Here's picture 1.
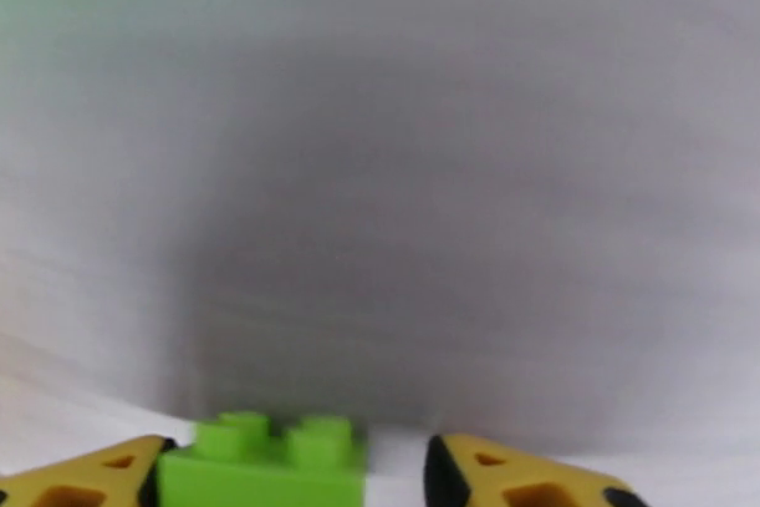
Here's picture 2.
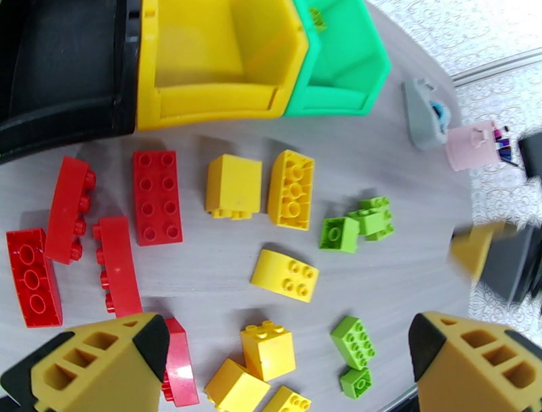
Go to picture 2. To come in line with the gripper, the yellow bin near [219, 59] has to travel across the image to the right.
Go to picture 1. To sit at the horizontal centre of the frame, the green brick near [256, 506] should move right.
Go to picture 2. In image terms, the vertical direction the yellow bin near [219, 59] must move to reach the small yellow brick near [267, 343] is down.
